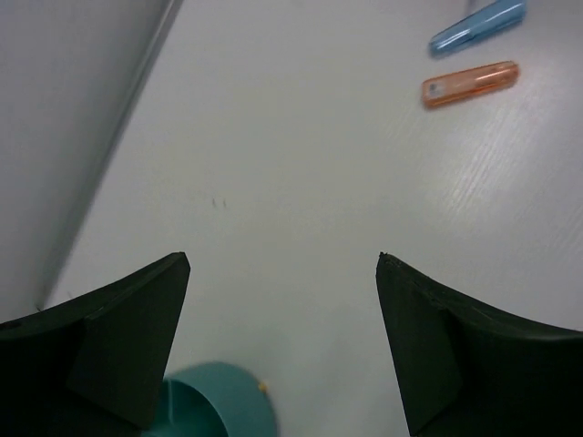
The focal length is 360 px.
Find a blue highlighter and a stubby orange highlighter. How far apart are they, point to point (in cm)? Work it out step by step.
Blue highlighter: pixel (503, 14), depth ≈ 32.9 cm
Stubby orange highlighter: pixel (448, 88), depth ≈ 34.4 cm
Gap in the image plane ≈ 7.9 cm
Depth gap = 34.4 - 32.9 = 1.5 cm
Distance = √(gap in the image plane² + depth gap²) = √(7.9² + 1.5²) = 8.0 cm
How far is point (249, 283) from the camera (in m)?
0.431
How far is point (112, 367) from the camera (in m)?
0.091
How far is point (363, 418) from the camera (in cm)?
35.8
